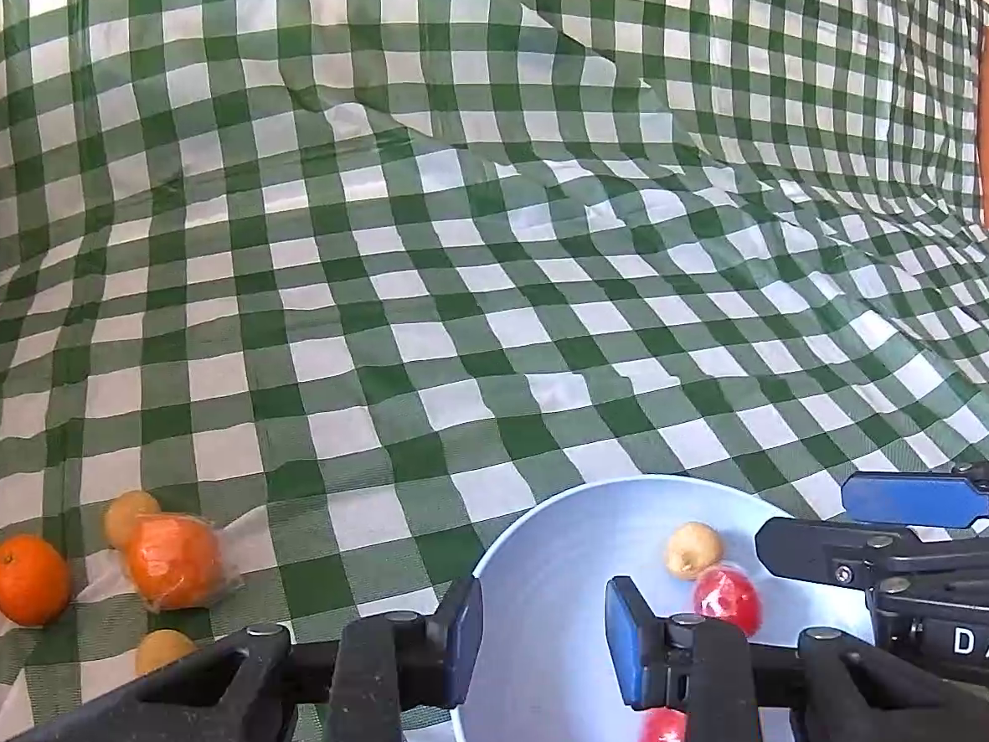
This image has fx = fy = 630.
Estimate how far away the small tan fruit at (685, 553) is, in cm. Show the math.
Real span ≈ 2.7 cm
Edges: (666, 568), (716, 531)
Apparent span = √((716 − 666)² + (568 − 531)²) = 62 px
Depth = focal length × real span / apparent span = 630 × 2.7 / 62 = 27.4 cm
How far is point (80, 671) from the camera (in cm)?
17.9
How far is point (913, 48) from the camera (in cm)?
67.6
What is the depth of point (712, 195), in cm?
51.4
